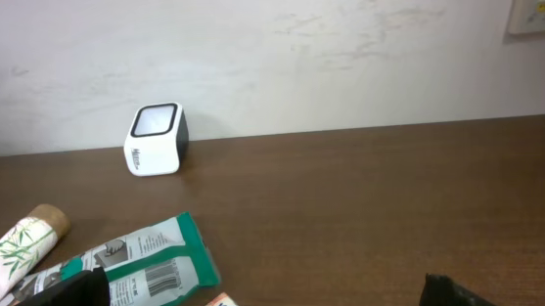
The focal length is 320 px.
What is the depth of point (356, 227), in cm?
36.2
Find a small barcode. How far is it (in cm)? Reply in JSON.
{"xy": [162, 274], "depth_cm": 31.5}
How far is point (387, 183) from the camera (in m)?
0.43
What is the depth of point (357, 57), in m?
0.54
